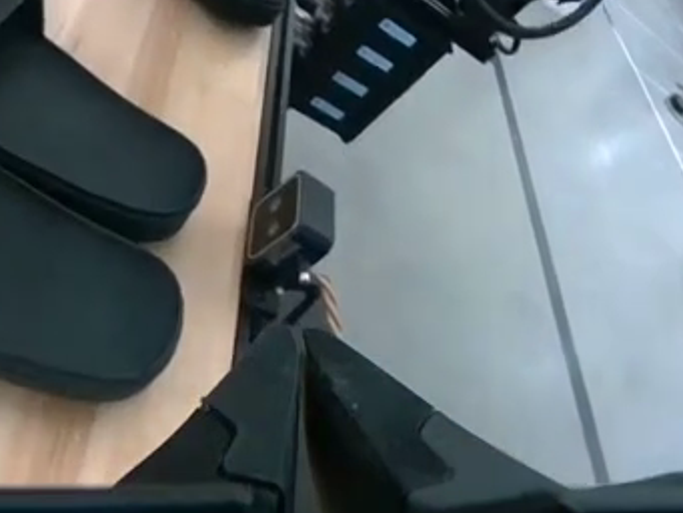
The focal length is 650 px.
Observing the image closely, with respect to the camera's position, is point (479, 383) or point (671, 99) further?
point (671, 99)

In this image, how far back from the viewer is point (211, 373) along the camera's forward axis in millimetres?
319

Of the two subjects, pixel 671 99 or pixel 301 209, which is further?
pixel 671 99

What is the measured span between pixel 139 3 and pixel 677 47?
594.6cm

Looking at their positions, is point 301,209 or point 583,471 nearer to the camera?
point 301,209

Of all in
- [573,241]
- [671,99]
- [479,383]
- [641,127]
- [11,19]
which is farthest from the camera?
[671,99]

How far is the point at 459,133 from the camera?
2528 mm

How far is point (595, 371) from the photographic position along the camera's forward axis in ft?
7.350

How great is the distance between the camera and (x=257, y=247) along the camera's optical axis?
1.174ft

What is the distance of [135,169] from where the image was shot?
0.311 m

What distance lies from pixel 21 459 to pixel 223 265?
154 millimetres

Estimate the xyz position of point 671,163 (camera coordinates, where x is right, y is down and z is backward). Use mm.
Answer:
(1809, -522, -3904)

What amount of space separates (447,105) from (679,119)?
2542 millimetres

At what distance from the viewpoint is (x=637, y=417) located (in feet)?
7.387

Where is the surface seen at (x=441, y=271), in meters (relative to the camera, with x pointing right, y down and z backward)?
(0.285, 0.043, -1.991)

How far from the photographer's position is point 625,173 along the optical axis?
3384 mm

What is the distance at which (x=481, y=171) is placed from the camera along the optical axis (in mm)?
2483

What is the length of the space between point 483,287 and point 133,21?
1.777 m

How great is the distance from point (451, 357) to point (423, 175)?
0.670 metres

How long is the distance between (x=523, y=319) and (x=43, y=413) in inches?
78.85

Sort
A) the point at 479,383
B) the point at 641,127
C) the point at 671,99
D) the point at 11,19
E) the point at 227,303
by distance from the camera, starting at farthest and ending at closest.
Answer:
the point at 671,99, the point at 641,127, the point at 479,383, the point at 227,303, the point at 11,19

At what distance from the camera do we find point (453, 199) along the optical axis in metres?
2.248

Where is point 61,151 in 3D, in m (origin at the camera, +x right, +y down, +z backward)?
(-0.132, -0.050, -0.289)
